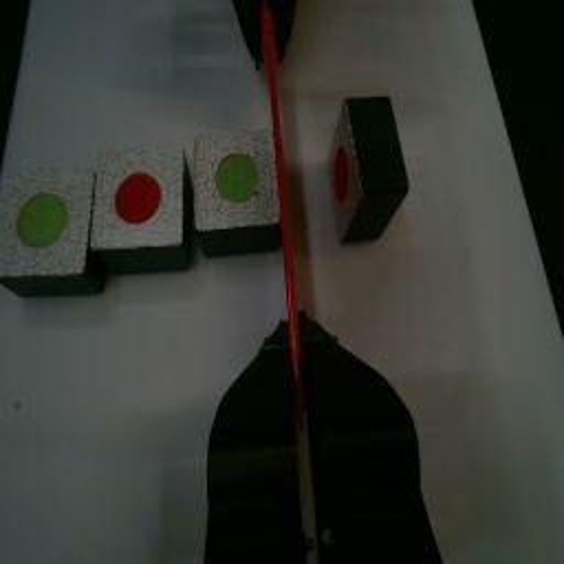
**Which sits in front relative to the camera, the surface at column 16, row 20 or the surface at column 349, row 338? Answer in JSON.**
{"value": "surface at column 349, row 338"}

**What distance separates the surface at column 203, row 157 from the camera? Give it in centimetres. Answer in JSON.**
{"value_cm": 13.9}

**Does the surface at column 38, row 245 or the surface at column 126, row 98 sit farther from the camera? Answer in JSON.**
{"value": "surface at column 126, row 98"}

